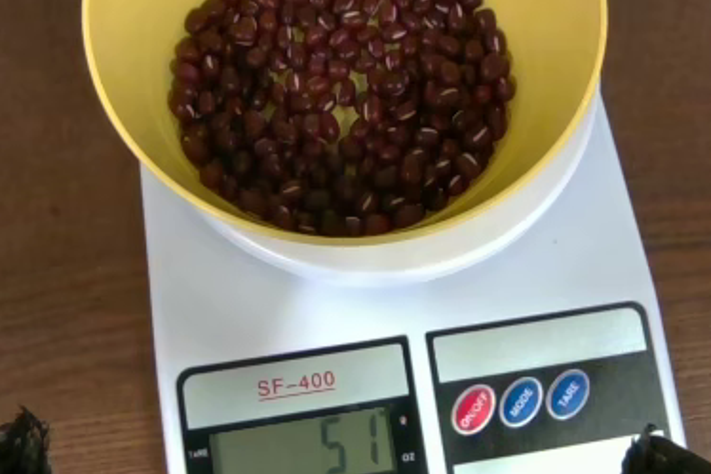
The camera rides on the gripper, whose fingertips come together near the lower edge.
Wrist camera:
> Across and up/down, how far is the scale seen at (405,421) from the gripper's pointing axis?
Right: 18 mm; down: 53 mm.
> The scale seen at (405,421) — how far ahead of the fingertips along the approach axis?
69 mm.
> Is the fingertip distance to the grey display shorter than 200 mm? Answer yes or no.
Yes.
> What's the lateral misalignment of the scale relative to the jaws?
Right: 18 mm.
